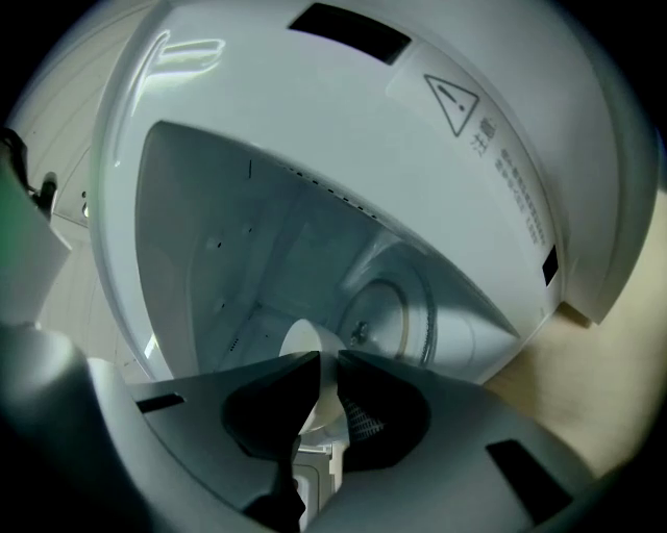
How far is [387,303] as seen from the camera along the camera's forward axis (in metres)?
0.198

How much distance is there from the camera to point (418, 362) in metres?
0.116

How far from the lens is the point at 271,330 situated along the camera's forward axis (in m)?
0.328

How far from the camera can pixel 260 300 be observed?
34.5cm

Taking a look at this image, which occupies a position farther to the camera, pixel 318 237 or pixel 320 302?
pixel 320 302

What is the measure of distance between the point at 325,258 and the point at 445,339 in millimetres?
248

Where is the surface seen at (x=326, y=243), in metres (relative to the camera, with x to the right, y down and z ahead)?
(-0.007, -0.053, 0.302)

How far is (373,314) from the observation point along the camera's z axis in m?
0.214

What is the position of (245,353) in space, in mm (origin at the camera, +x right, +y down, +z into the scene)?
(-157, 154, 253)

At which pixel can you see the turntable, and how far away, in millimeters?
(395, 311), 177 millimeters

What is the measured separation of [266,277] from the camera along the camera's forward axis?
32.2cm

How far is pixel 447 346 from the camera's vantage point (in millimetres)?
100

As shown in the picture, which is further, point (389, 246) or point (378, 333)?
point (389, 246)

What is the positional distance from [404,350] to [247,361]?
0.861 ft

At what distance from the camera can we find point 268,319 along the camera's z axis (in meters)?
0.342

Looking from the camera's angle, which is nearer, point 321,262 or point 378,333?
point 378,333

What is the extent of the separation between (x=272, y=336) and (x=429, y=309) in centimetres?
30.8

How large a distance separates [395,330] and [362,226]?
0.197 meters
